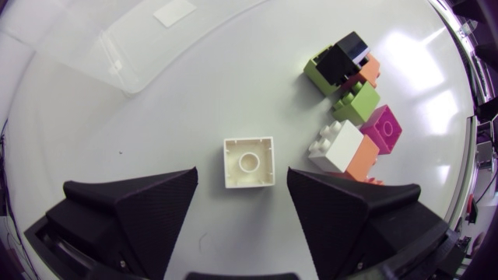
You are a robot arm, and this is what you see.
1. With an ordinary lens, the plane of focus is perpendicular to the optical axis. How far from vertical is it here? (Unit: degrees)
Roughly 83 degrees
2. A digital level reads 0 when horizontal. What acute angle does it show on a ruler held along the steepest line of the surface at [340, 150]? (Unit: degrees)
Roughly 0 degrees
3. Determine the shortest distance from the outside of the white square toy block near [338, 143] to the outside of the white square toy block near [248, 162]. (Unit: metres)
Roughly 0.03 m
